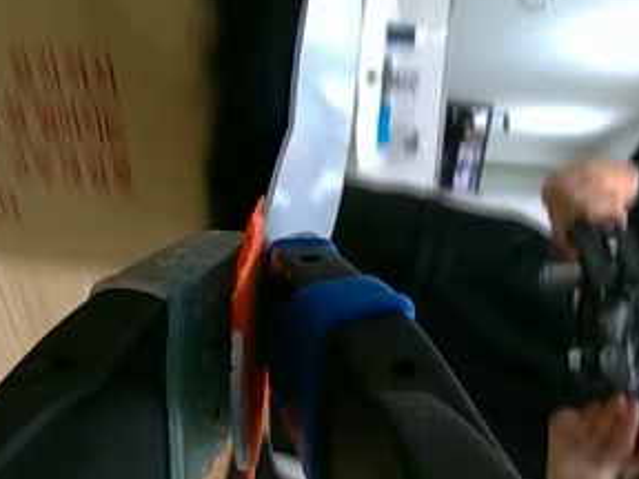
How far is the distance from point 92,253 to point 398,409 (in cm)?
8.6

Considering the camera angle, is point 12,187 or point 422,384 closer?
point 422,384

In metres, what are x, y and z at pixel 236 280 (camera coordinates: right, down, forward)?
(-0.011, 0.006, 0.116)

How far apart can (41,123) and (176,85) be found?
0.03 metres

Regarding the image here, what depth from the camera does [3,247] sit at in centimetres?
15.9

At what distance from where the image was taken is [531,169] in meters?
2.70

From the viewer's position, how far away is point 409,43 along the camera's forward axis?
2419 mm

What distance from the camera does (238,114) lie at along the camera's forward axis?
0.13 m

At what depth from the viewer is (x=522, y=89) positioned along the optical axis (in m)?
2.61

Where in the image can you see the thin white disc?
[322,49]

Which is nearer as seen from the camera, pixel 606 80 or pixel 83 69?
pixel 83 69

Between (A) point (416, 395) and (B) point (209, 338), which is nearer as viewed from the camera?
(A) point (416, 395)

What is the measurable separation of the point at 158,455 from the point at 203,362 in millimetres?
15

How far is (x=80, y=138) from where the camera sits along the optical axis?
0.14 meters

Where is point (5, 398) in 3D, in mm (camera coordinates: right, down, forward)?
(-29, 15, 80)

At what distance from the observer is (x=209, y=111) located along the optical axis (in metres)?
0.13

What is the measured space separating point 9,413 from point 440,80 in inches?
95.12

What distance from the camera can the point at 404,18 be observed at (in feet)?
8.08
